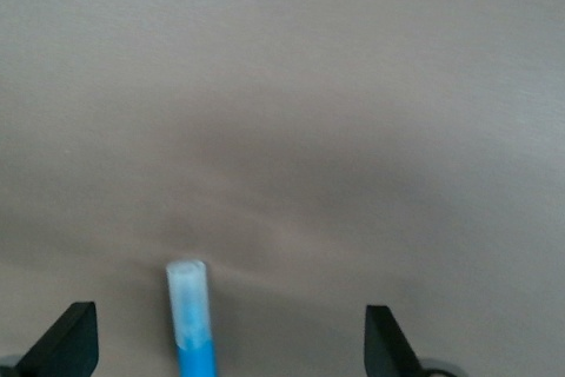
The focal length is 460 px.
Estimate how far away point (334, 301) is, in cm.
20.1
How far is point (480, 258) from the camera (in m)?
0.198
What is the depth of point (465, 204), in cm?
19.2
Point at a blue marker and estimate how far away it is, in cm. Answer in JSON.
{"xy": [194, 366], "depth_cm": 19.8}
